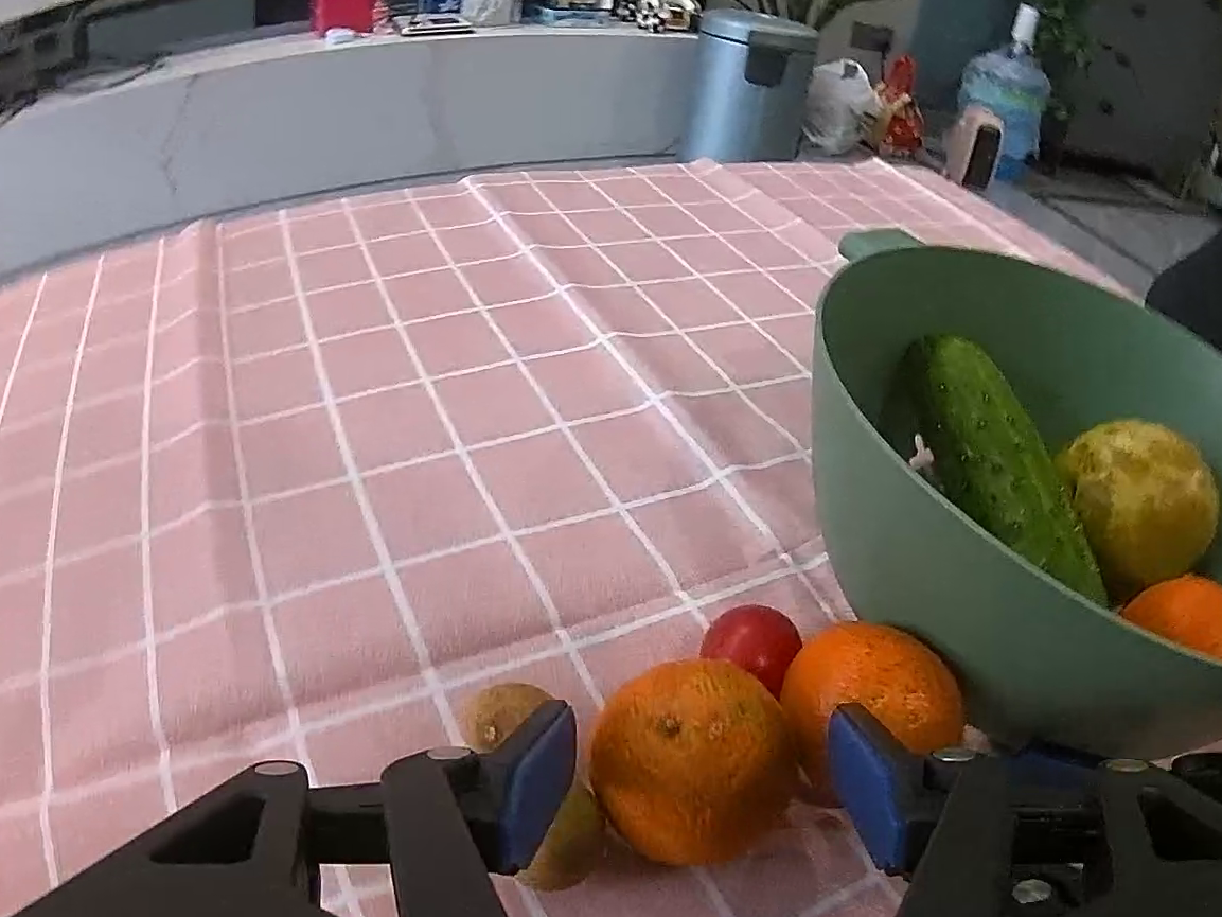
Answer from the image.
will need to grip the orange near (690,756), how wide is it
[cm] Format: JSON
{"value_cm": 4.4}
distance camera the green vegetable
[cm] Format: JSON
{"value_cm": 23.7}
What is the Euclidean distance between the green bowl near (1049,666) and the red fruit near (755,637)? [cm] Format: JSON
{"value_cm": 7.6}
